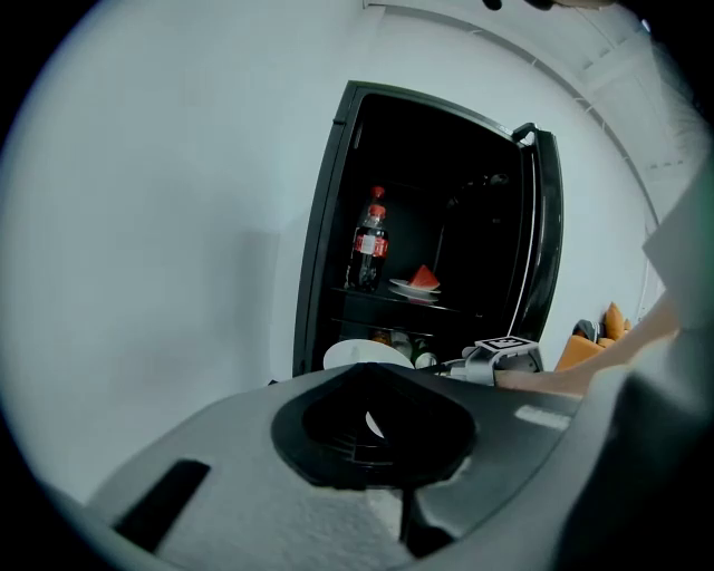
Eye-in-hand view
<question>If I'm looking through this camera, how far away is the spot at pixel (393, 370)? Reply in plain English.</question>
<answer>From the viewpoint of this photo, the spot at pixel (393, 370) is 9.1 cm away.</answer>
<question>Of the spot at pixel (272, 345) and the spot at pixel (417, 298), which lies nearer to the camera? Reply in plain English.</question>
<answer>Between the spot at pixel (272, 345) and the spot at pixel (417, 298), the one more in the foreground is the spot at pixel (417, 298).</answer>
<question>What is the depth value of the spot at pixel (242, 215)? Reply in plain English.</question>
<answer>The camera sees the spot at pixel (242, 215) at a depth of 38.5 cm.</answer>
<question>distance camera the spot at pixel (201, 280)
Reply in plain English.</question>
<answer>In this image, the depth of the spot at pixel (201, 280) is roughly 29.7 cm.</answer>
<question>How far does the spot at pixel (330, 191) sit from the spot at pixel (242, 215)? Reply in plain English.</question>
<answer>Straight-line distance, the spot at pixel (242, 215) to the spot at pixel (330, 191): 32.4 cm.</answer>
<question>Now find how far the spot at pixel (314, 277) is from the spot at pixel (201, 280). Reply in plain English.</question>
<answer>The direct distance between the spot at pixel (201, 280) and the spot at pixel (314, 277) works out to 29.2 cm.</answer>
